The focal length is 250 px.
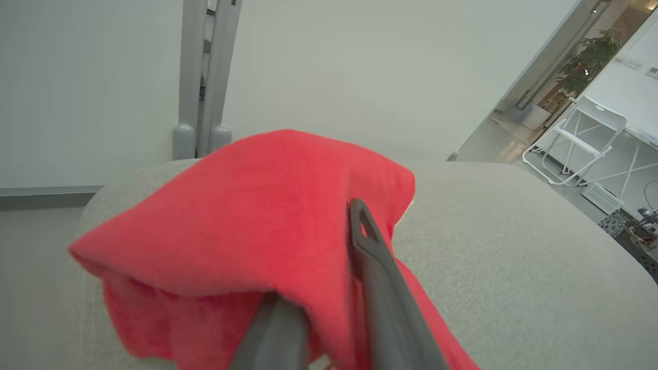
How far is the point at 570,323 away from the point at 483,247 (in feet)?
0.407

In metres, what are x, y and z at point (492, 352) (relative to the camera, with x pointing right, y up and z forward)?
(0.144, -0.147, 0.214)

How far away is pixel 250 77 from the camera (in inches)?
19.71

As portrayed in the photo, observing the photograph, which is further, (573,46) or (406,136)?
(573,46)

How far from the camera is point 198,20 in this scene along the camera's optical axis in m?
0.399

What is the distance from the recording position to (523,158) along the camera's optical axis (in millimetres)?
2880

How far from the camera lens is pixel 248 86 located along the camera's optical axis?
0.511 meters

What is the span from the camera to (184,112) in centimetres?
48.9

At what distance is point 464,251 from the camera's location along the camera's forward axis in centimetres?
31.0

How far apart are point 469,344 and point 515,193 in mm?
454

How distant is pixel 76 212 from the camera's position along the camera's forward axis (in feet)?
1.675

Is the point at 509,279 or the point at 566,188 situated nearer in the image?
the point at 509,279

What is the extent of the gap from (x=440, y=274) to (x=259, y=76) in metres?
0.473

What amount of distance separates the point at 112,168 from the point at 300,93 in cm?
41.7

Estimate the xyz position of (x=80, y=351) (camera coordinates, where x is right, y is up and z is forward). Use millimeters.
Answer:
(-162, -110, 155)

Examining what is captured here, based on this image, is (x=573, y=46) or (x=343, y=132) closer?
(x=343, y=132)

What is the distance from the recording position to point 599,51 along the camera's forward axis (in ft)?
10.023
